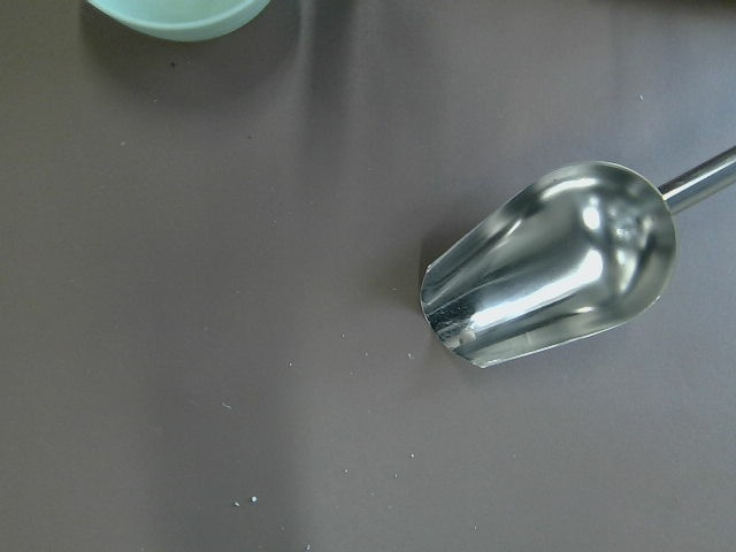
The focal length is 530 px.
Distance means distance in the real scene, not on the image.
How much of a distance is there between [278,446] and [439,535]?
0.12 m

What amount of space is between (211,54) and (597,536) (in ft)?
1.29

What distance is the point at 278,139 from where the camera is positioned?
1.096 feet

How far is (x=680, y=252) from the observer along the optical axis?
1.133ft

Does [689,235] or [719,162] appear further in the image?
[689,235]

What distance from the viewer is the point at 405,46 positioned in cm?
33.8

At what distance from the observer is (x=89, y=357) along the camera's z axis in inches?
12.89

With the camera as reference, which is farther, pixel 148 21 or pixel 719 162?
pixel 719 162

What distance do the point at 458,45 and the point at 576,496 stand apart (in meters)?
0.30

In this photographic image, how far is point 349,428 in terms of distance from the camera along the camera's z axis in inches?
13.18

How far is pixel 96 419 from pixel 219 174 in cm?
16.9

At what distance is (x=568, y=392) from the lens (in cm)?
34.1

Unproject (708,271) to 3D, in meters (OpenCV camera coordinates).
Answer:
(0.222, -0.002, 0.346)

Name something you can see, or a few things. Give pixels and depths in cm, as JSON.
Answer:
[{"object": "metal scoop", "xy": [545, 265], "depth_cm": 31.9}]

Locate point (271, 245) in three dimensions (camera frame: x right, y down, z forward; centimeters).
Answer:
(-6.1, -1.8, 33.3)

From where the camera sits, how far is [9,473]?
324mm

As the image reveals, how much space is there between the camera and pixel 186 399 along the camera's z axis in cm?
33.0

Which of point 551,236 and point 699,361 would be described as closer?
point 551,236
